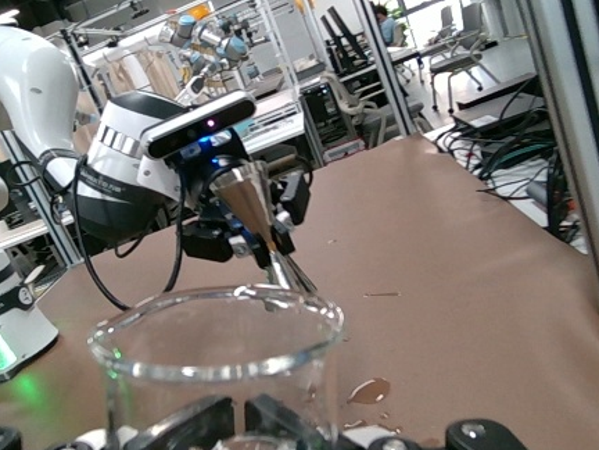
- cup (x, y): (250, 204)
